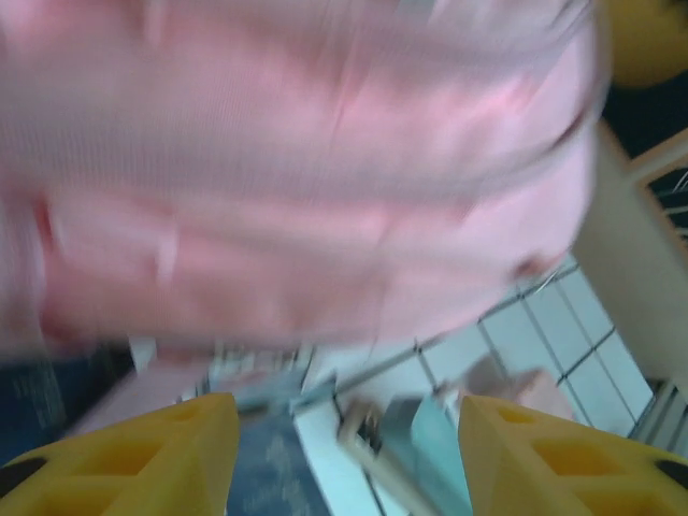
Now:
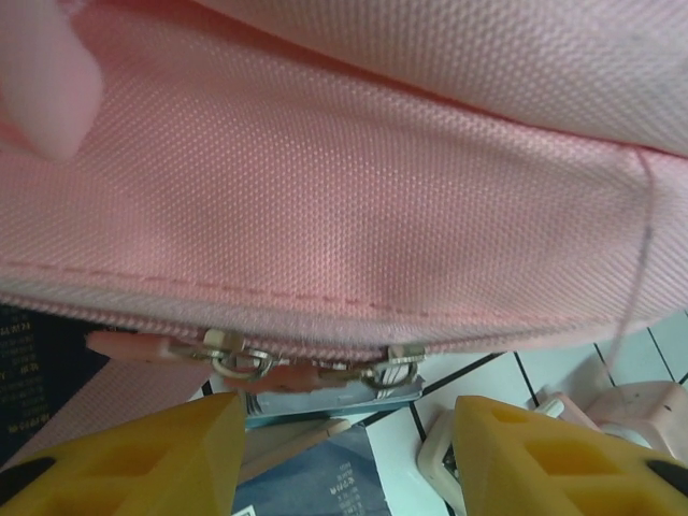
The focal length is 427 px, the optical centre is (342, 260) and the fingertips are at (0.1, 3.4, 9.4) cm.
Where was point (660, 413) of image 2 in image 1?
[525, 392]
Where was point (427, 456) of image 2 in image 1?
[344, 432]
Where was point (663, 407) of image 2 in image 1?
[528, 388]
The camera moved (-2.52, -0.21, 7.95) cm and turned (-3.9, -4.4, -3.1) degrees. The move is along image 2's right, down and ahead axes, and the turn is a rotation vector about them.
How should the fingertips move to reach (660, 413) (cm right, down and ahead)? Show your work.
Same point in image 1: (525, 392)
Lens distortion: small
With the camera's turn undone = (525, 392) rotated by (3.9, 4.4, 3.1) degrees = (554, 376)
Shift in x = 554 − 660 = -106 px
Pixels from centre = 554 − 342 = 212 px
Depth = (focal length × move right − pixels from centre × move ahead) ÷ shift = (427 × (-2.52) − 212 × 7.95) ÷ (-106) = (-1076.04 − 1685.4) ÷ (-106) = -2761.44 ÷ (-106) = 26.1 cm
Right of the camera ≈ 19.8 cm
Down from the camera ≈ 9.5 cm
From the fingertips = (right, down, depth) − fingertips = (19.8, 9.5, 26.1) − (0.1, 3.4, 9.4) = (19.7, 6.1, 16.7) cm
Between the fingers? no
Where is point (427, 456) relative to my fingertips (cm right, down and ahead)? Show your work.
Same point in image 1: (344, 432)
Lens distortion: small
With the camera's turn undone = (344, 432) rotated by (3.9, 4.4, 3.1) degrees = (368, 400)
Shift in x = 368 − 427 = -59 px
Pixels from centre = 368 − 342 = 26 px
Depth = (focal length × move right − pixels from centre × move ahead) ÷ shift = (427 × (-2.52) − 26 × 7.95) ÷ (-59) = (-1076.04 − 206.7) ÷ (-59) = -1282.74 ÷ (-59) = 21.7 cm
Right of the camera = (x − centre x) × depth ÷ focal length = (427 − 342) × 21.7 ÷ 427 = 4.3 cm
Down from the camera = (y − centre y) × depth ÷ focal length = (456 − 260) × 21.7 ÷ 427 = 10.0 cm
From the fingertips = (right, down, depth) − fingertips = (4.3, 10.0, 21.7) − (0.1, 3.4, 9.4) = (4.2, 6.6, 12.3) cm
Between the fingers? no
